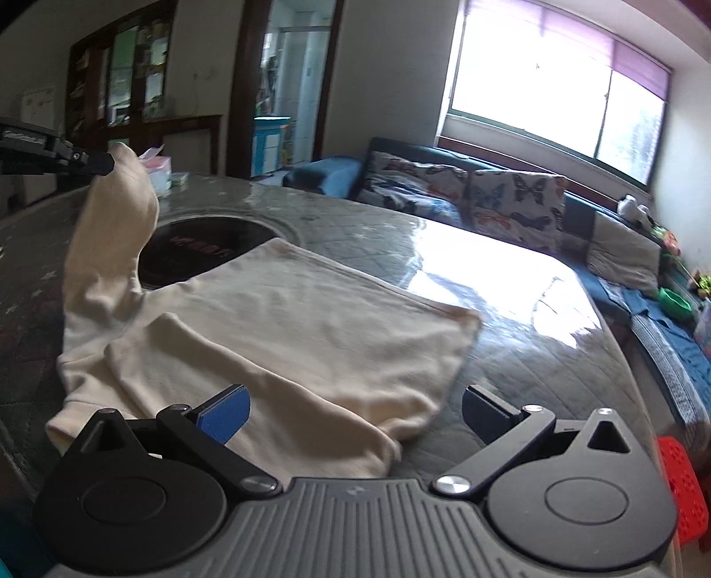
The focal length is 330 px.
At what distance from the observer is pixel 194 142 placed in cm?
218.9

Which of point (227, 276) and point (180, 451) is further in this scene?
point (227, 276)

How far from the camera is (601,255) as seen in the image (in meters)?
1.636

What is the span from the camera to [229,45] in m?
1.793

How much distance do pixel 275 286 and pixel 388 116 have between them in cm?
200.8

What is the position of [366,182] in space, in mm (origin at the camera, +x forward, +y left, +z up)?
(1821, -62, 729)

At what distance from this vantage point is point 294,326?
29.7 cm

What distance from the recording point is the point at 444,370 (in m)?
0.272

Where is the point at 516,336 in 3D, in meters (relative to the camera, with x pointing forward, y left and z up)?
(0.337, -0.179, -0.030)

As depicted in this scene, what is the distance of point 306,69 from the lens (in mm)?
3355

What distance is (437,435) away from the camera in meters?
0.217

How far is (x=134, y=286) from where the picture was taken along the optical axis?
10.89 inches

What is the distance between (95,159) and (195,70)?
109.74 inches

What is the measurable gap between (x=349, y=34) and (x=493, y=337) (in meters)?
2.265

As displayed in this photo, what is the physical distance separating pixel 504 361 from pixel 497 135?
2591mm

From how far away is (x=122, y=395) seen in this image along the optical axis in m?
0.189

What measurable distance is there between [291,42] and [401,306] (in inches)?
172.93

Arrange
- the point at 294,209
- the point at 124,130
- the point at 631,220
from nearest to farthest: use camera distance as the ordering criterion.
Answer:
the point at 294,209 → the point at 631,220 → the point at 124,130

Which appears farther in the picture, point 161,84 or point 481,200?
point 161,84

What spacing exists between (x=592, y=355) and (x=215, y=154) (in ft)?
9.029

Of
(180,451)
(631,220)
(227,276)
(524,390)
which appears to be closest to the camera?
(180,451)

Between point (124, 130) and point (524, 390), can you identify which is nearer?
point (524, 390)

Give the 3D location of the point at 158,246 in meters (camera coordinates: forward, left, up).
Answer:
(0.403, 0.279, 0.088)
